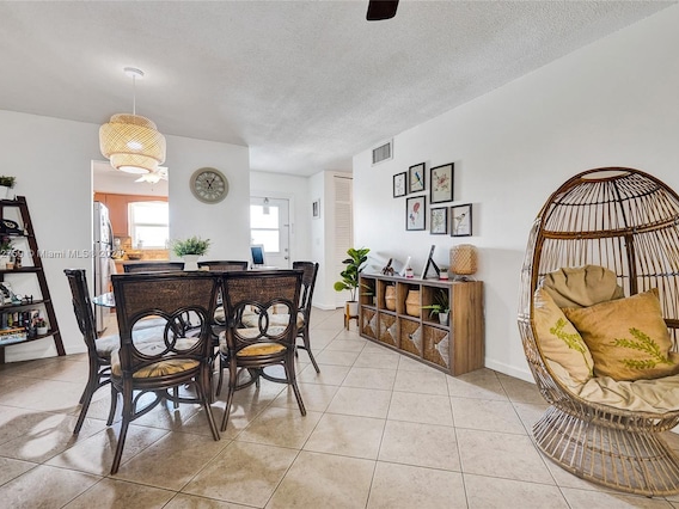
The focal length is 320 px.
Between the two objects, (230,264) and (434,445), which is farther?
(230,264)

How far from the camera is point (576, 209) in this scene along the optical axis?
2.24 meters

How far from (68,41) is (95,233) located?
2.36m

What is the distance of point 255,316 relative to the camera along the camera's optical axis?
265 cm

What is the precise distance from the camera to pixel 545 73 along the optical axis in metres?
2.41

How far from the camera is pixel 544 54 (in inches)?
89.3

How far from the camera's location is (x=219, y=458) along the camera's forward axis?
1717 millimetres

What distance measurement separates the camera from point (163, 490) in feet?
4.91

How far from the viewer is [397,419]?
6.68 ft

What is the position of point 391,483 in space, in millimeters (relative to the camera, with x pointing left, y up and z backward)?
(-244, -1062, -1497)

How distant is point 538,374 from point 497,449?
1.52 ft

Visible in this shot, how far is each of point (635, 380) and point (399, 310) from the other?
6.29 ft

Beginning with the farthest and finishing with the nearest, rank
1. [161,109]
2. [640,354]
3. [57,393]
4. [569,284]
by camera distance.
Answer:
[161,109]
[57,393]
[569,284]
[640,354]

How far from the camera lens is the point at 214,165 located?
4.26 metres

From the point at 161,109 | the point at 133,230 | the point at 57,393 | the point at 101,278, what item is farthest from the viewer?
the point at 133,230

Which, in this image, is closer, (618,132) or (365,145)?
(618,132)

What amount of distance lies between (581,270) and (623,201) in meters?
0.55

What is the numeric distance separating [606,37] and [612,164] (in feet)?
2.75

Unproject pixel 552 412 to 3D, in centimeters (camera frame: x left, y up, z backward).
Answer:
(-127, -94, -188)

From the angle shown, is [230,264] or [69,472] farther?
[230,264]

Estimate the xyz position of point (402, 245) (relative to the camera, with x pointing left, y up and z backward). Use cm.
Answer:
(-76, 11, -387)

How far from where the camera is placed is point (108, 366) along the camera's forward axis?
7.07 feet

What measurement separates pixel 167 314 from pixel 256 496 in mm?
953
